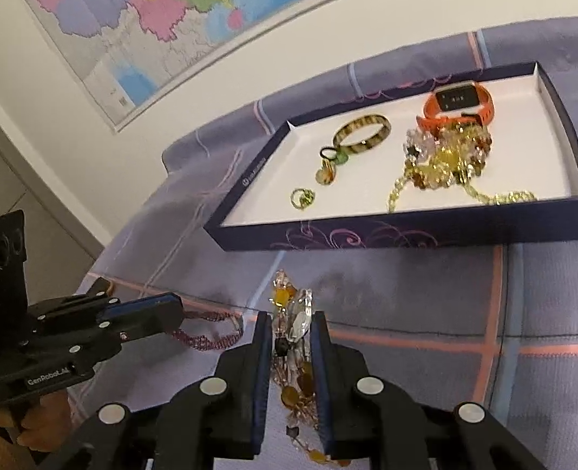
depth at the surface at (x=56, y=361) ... 13.4 centimeters
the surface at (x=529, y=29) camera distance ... 24.1 centimeters
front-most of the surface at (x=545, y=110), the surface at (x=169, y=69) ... the surface at (x=545, y=110)
